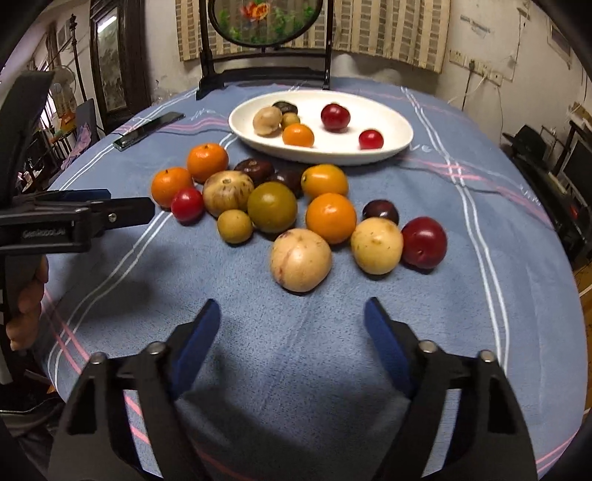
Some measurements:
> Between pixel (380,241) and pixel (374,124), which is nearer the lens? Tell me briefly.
Pixel (380,241).
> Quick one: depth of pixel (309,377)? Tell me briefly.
Depth: 108 millimetres.
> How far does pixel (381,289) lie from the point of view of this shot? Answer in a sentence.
It's 146 millimetres away.
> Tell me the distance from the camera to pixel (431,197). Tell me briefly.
203 millimetres.
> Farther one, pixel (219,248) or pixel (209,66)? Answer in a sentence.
My answer is pixel (209,66).
